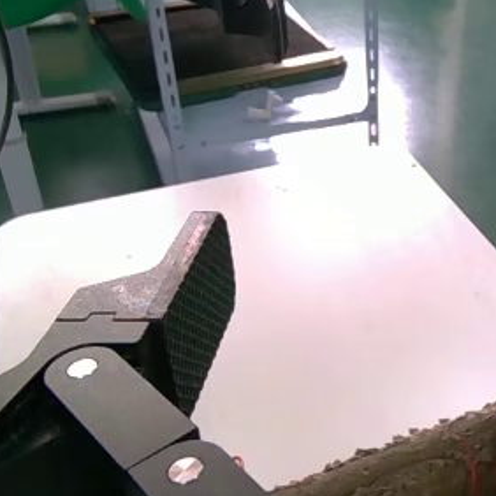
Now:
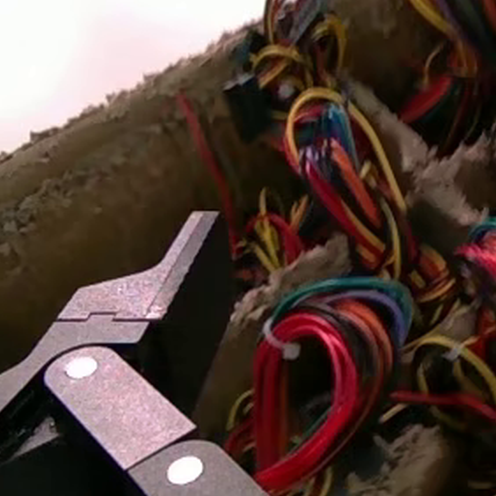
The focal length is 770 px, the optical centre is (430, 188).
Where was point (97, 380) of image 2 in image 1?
on the gripper
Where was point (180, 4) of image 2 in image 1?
[377, 301]
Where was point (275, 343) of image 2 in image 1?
out of view
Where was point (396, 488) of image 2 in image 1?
out of view
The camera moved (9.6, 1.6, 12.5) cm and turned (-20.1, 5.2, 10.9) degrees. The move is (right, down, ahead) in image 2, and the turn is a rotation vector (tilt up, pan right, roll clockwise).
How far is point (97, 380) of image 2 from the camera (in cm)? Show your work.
In image 1: it moves with the camera, so can't triangulate
Depth ~ 9.5 cm
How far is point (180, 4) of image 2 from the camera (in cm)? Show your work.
In image 1: (377, 301)
Lens distortion: small
Without the rotation = (377, 301) rotated by (20.1, -5.2, -10.9) degrees = (302, 44)
Shift in x = 302 - 180 = 122 px
Pixels from centre = 302 - 430 = -128 px
Depth = (focal length * move right - pixels from centre * move ahead) / shift = (770 * 9.6 - (-128) * 12.5) / 122 = (7392 - (-1600)) / 122 = 8992 / 122 = 73.7 cm
